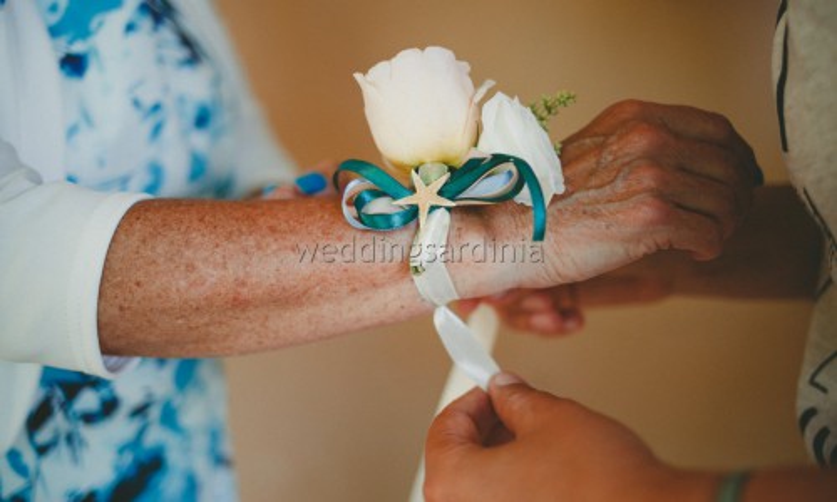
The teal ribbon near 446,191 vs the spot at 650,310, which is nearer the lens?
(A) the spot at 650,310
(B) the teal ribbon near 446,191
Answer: B
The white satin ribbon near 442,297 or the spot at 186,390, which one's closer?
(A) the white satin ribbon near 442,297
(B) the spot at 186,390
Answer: A
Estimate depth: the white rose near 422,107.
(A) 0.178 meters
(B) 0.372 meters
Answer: B
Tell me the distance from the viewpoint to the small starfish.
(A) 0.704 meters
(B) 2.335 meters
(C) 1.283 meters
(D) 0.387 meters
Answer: D
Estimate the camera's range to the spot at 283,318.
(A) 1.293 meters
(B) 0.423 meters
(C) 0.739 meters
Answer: B
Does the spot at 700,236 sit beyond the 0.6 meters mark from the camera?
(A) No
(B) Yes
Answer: A
